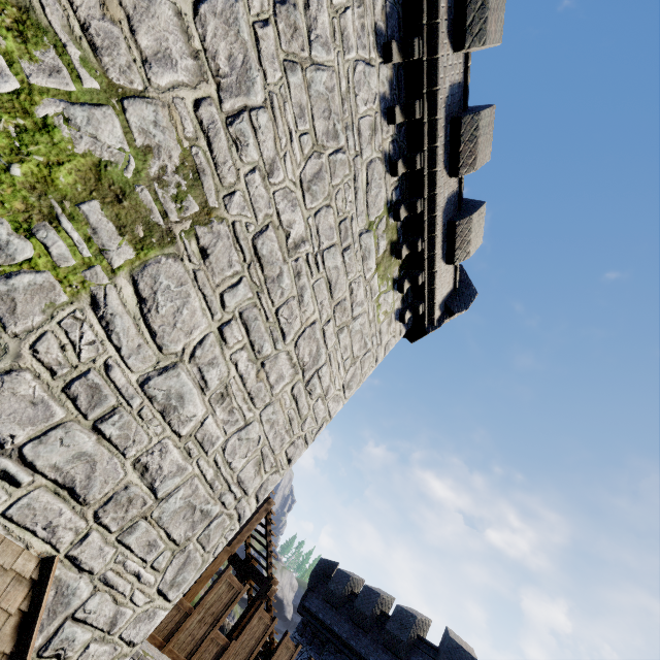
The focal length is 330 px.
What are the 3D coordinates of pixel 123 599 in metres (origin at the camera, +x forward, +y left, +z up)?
(4.66, 2.92, -3.81)

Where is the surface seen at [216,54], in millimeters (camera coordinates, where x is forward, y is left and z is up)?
(3850, 1329, 3218)

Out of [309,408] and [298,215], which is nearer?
[298,215]

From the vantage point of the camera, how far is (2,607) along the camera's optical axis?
10.8ft

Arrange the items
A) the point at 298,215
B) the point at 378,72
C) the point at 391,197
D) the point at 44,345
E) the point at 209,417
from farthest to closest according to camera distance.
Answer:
1. the point at 391,197
2. the point at 378,72
3. the point at 298,215
4. the point at 209,417
5. the point at 44,345

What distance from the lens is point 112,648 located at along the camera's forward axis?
15.5ft

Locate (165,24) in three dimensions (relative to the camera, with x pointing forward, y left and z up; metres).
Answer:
(3.39, 1.69, 3.14)

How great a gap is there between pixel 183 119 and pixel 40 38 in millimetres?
1243

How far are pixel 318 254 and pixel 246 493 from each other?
15.3 ft

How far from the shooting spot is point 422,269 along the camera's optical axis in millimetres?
9203

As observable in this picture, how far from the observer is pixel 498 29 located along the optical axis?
7.61m

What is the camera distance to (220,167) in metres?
4.22

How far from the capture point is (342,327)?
24.2ft

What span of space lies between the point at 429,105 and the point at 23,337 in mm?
8148

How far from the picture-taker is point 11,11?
2.58 meters

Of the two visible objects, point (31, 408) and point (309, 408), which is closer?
point (31, 408)

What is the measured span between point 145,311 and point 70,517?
8.30 ft

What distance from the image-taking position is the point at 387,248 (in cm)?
806

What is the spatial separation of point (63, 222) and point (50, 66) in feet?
4.18

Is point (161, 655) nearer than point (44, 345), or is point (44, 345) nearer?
point (44, 345)

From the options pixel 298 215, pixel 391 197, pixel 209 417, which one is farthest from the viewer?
pixel 391 197

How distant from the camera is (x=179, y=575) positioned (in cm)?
538

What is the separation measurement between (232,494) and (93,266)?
4.42 meters
